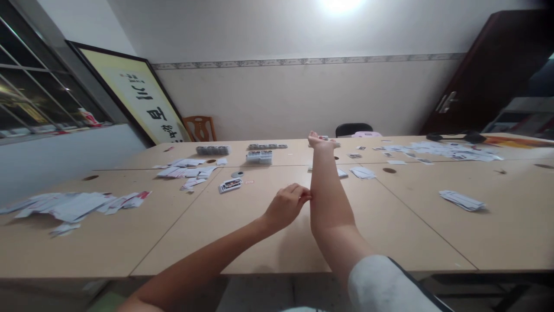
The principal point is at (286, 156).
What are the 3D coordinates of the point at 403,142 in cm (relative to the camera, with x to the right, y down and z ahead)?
(89.2, -14.4, 104.2)

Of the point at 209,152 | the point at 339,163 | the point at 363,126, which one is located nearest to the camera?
the point at 339,163

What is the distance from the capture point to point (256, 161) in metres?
0.737

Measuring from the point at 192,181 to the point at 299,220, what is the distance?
52.4 cm

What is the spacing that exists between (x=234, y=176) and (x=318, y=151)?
0.463 m

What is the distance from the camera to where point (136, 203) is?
50.6cm

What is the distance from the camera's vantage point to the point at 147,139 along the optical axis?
1636mm

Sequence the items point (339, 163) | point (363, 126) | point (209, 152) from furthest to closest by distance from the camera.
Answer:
point (363, 126), point (209, 152), point (339, 163)

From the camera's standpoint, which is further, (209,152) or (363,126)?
(363,126)

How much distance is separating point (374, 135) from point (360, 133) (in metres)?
0.146

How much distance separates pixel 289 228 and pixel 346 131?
62.63 inches

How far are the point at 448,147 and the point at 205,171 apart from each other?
1504 millimetres

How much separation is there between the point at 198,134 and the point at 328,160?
2.573m

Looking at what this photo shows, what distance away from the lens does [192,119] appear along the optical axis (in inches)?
83.38

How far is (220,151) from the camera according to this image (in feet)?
2.929

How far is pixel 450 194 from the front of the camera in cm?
48.4

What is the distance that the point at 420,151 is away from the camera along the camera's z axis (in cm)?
85.5

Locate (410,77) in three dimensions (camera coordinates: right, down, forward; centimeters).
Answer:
(149.7, -126.0, 164.7)

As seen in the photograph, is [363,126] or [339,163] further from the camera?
[363,126]

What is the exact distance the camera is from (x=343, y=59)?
5.243 ft

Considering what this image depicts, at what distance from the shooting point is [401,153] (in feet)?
2.774

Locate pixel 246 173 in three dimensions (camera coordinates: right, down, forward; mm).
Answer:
(-194, 111, 674)
